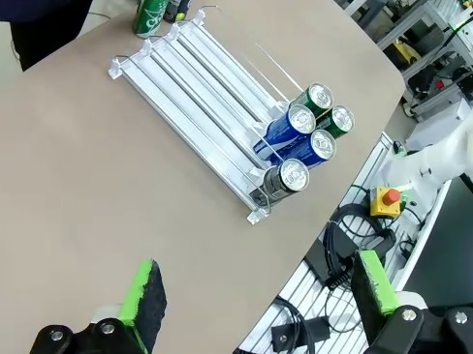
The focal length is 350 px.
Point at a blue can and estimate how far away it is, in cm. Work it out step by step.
Pixel: (297, 123)
Endpoints: (274, 121), (291, 142)
Apparent span = sqrt((291 - 274)**2 + (142 - 121)**2) = 27 px
Physical span ~ 4.6 cm
Depth = focal length * physical span / apparent span = 350 * 4.6 / 27 = 59.6 cm
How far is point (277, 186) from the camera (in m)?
0.537
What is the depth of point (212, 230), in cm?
58.5
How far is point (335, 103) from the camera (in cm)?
80.1
